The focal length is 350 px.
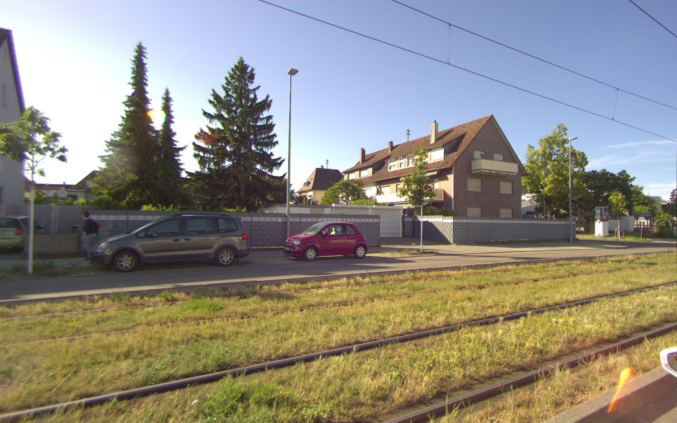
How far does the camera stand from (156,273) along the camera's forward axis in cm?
936

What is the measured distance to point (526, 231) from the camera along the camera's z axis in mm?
27894

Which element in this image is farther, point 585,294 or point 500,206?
point 500,206

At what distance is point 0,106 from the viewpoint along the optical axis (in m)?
19.8

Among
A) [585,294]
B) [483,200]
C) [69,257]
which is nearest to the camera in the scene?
[585,294]

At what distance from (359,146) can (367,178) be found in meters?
9.98

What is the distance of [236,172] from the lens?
33.8m

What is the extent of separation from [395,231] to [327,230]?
13316mm

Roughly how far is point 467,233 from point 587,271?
557 inches

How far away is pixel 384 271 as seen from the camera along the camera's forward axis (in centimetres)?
946

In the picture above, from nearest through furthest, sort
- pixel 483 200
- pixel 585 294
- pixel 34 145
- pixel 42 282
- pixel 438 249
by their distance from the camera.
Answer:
pixel 585 294, pixel 42 282, pixel 34 145, pixel 438 249, pixel 483 200

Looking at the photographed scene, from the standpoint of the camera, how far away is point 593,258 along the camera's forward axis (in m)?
13.6

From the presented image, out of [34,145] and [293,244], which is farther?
[293,244]

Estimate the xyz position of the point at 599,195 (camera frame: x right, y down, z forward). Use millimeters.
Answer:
(35737, -2508, 47954)

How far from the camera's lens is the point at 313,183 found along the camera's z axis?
6485 cm

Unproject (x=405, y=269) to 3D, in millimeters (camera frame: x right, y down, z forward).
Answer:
(1805, 1492, 9786)

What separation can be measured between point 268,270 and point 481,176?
29.9 m

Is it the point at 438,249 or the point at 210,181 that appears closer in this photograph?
the point at 438,249

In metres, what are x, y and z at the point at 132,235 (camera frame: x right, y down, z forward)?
(-6.31, 0.63, 10.52)

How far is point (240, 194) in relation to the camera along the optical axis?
3458 cm

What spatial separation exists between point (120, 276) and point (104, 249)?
7.05 feet

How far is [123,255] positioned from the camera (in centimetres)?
1046

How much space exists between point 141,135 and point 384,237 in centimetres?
1828
